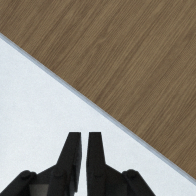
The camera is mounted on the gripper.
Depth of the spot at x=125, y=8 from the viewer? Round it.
105 cm
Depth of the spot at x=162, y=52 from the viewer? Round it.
103 cm
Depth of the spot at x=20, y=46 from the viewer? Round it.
110 cm
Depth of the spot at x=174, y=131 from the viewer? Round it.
101 cm
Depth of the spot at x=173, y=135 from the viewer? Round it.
101 cm
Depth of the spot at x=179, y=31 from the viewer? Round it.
103 cm
